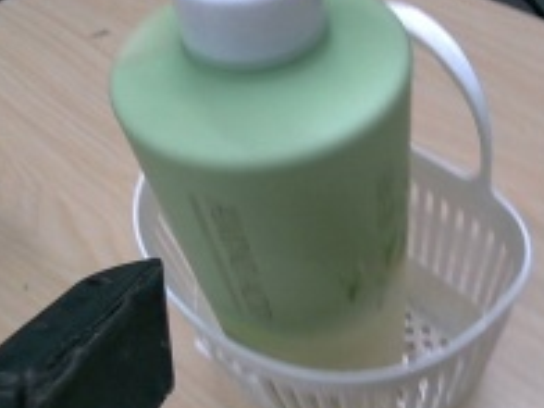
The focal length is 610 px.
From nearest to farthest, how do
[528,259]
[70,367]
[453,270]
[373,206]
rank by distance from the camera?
[70,367] < [373,206] < [528,259] < [453,270]

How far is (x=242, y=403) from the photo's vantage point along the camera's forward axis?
292 millimetres

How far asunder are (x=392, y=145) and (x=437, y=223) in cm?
12.2

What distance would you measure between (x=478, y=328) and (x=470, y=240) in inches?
2.74

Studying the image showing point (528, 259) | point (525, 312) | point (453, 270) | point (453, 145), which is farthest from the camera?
point (453, 145)

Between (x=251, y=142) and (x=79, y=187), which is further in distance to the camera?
(x=79, y=187)

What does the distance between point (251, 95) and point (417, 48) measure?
1.109 ft

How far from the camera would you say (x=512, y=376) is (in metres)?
0.28

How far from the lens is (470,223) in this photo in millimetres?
253

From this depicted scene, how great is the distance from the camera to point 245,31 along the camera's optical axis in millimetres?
148

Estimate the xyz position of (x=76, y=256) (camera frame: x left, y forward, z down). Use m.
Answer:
(0.111, 0.372, 0.032)

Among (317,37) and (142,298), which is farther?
(317,37)

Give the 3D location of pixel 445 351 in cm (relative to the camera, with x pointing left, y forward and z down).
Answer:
(-5.8, 19.3, 4.9)

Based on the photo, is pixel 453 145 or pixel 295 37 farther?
pixel 453 145

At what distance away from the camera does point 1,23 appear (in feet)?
1.81

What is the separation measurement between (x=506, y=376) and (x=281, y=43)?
0.21m

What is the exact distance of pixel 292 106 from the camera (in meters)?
0.15

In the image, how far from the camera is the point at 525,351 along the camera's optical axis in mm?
285

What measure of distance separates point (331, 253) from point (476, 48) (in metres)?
0.34

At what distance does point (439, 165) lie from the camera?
0.25 meters

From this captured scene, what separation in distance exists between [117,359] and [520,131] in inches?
14.30

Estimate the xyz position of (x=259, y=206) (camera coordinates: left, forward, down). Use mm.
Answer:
(2, 151, 1)

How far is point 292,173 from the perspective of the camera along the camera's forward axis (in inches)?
5.67
